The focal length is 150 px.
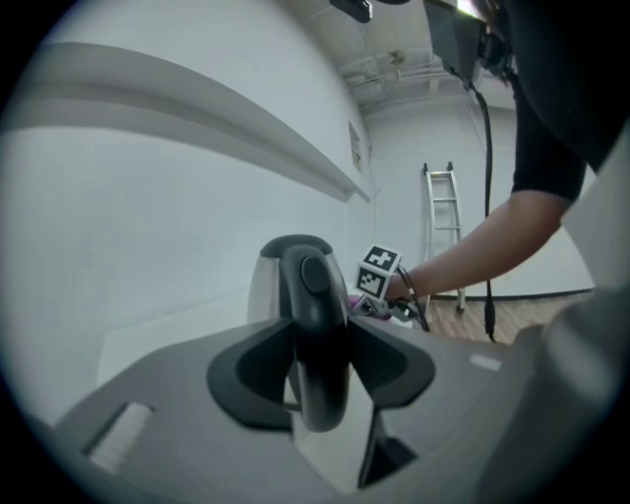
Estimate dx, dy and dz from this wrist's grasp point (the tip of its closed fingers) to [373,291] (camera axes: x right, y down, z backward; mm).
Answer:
(102, 28, -153)

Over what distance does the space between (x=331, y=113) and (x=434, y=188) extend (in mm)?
1497

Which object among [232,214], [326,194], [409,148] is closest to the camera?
[232,214]

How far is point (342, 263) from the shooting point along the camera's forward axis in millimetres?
1447

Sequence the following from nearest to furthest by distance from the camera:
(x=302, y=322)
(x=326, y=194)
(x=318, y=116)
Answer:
(x=302, y=322)
(x=318, y=116)
(x=326, y=194)

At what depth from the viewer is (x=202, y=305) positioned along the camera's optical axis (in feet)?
1.433

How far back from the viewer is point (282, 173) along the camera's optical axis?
2.324 feet

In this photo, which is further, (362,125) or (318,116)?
(362,125)

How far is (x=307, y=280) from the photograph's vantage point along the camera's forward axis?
0.354 ft

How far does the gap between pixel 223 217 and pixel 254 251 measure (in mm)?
198

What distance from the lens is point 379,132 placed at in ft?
5.532

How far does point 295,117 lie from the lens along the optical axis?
52.5cm

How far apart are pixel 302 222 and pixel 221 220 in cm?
48.8

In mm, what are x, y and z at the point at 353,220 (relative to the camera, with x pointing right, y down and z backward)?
(423, -300, -1570)

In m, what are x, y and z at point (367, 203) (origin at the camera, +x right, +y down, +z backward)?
(0.687, -0.592, -1.834)

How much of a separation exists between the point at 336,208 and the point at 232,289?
1040mm

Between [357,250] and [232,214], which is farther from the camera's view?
[357,250]

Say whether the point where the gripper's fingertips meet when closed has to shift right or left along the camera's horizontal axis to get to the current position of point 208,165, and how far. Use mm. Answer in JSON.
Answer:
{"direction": "left", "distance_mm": 368}

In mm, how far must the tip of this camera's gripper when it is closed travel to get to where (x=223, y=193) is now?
554

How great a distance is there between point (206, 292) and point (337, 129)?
1.261 m

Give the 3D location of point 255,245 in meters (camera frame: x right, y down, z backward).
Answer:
(-0.260, -0.013, -0.623)

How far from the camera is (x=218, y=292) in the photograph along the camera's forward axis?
0.493 meters

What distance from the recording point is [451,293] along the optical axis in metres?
1.523

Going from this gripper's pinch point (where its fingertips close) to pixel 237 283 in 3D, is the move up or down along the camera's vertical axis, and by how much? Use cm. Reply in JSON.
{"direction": "down", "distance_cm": 9.3}

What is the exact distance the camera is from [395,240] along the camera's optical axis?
1.785 metres

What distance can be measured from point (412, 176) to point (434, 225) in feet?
2.275

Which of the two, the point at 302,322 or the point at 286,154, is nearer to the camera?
the point at 302,322
